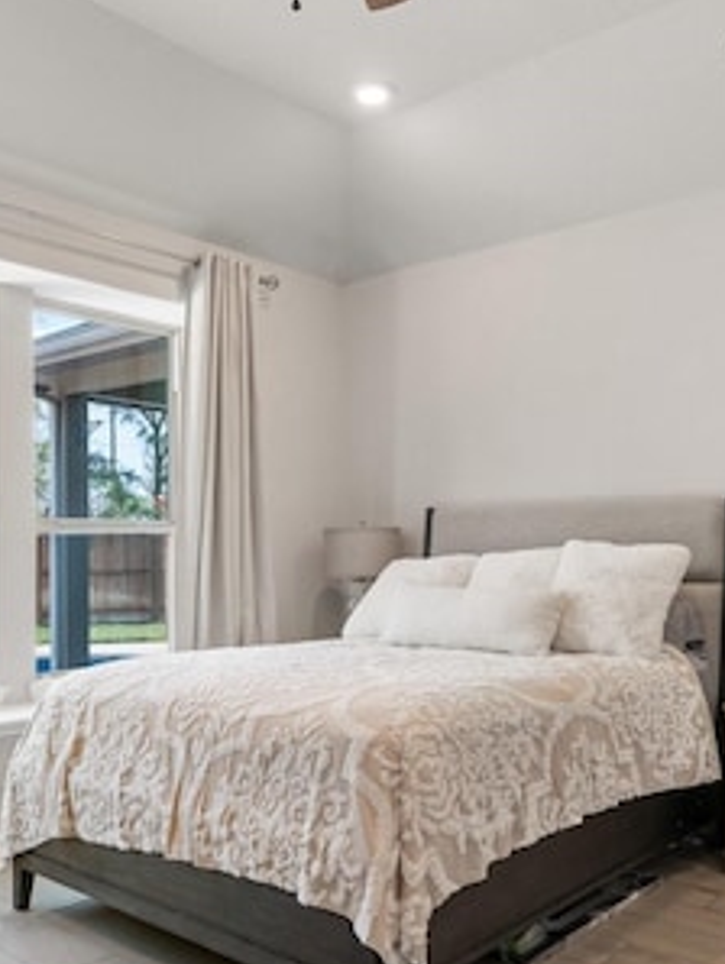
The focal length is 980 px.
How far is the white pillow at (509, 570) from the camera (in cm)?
389.8
